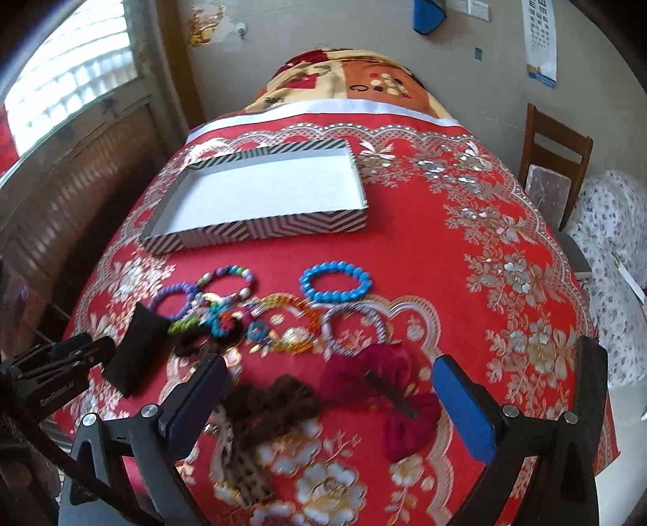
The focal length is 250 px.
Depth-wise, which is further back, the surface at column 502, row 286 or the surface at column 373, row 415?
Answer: the surface at column 502, row 286
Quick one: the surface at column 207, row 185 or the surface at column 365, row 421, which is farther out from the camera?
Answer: the surface at column 207, row 185
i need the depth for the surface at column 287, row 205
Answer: approximately 34.7 cm
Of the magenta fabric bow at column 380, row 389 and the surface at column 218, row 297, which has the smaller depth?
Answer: the magenta fabric bow at column 380, row 389
